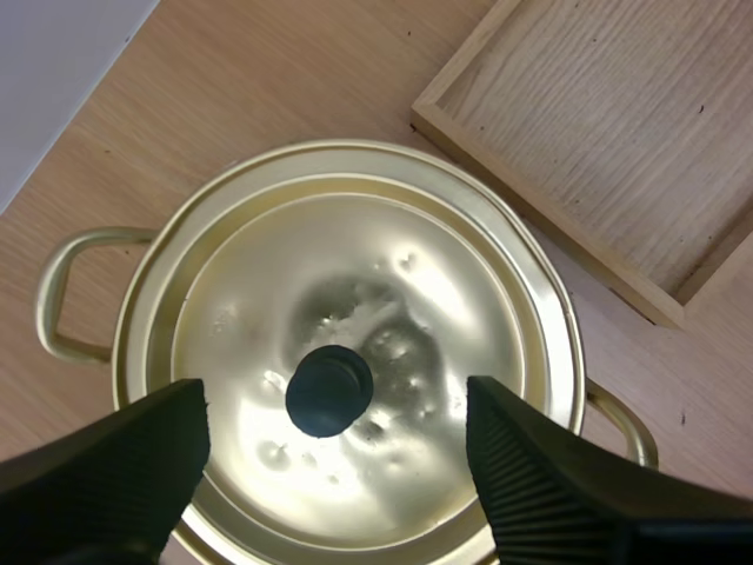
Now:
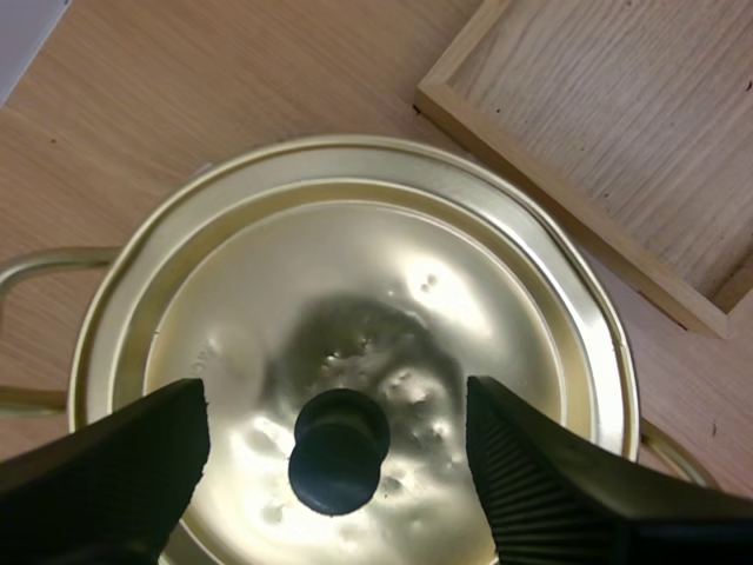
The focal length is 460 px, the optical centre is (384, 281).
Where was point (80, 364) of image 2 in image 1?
[123, 322]
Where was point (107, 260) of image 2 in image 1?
[149, 239]
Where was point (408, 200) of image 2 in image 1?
[393, 193]
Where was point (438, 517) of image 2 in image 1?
[412, 460]
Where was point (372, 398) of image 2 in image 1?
[359, 354]
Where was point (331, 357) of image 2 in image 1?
[326, 319]
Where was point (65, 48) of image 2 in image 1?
[123, 77]
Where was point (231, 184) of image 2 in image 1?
[251, 177]
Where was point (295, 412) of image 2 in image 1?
[296, 363]
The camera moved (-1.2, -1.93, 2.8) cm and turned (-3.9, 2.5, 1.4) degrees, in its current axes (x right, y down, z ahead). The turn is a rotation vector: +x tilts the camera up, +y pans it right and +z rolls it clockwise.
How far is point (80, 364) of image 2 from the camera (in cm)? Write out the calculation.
Match in image 1: (123, 322)
Lens distortion: small
With the camera's turn undone = (123, 322) rotated by (3.9, -2.5, -1.4) degrees = (98, 298)
Parallax in y = 298 - 364 = -66 px
Pixels from centre = 298 - 281 = 17 px
Depth = (focal length · move down - pixels from centre · move ahead) / parallax = (460 · (-1.93) - 17 · 2.8) / (-66) = (-887.8 - 47.6) / (-66) = -935.4 / (-66) = 14.2 cm
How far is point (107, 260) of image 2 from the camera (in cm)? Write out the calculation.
Match in image 1: (149, 239)
Lens distortion: small
With the camera's turn undone = (149, 239) rotated by (3.9, -2.5, -1.4) degrees = (120, 212)
Parallax in y = 212 - 260 = -48 px
Pixels from centre = 212 - 281 = -69 px
Depth = (focal length · move down - pixels from centre · move ahead) / parallax = (460 · (-1.93) - (-69) · 2.8) / (-48) = (-887.8 - (-193.2)) / (-48) = -694.6 / (-48) = 14.5 cm
